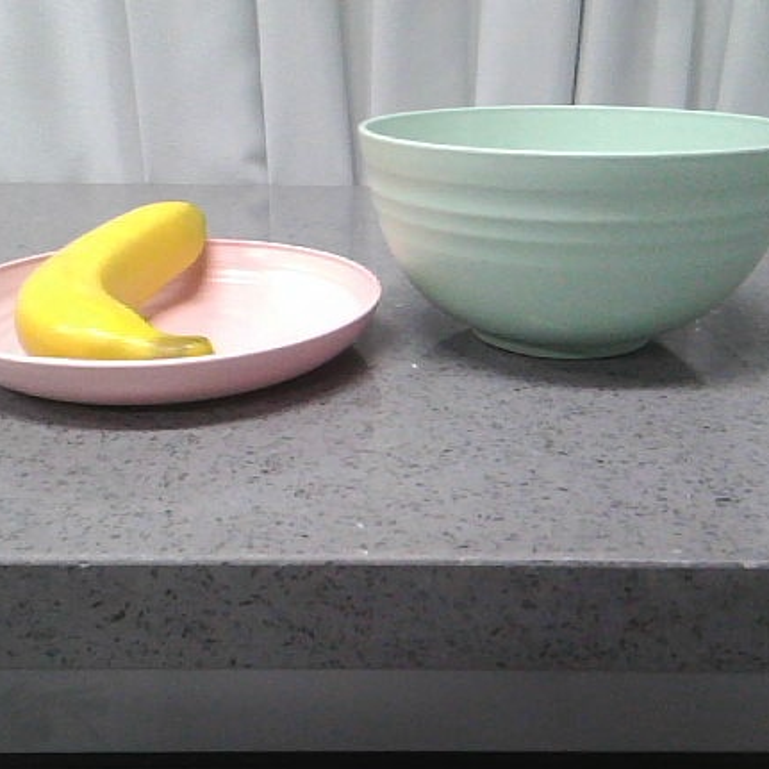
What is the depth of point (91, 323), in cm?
32.8
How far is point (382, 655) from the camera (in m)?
0.26
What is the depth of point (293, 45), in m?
0.78
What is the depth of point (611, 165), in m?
0.31
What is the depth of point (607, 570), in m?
0.25
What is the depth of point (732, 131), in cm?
43.7
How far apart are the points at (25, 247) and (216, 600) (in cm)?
72.3
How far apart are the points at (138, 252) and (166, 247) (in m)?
0.03
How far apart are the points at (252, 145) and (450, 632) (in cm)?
66.8
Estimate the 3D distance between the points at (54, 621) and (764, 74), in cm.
78.4
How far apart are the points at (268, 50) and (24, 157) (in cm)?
25.8
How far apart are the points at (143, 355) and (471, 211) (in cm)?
13.5
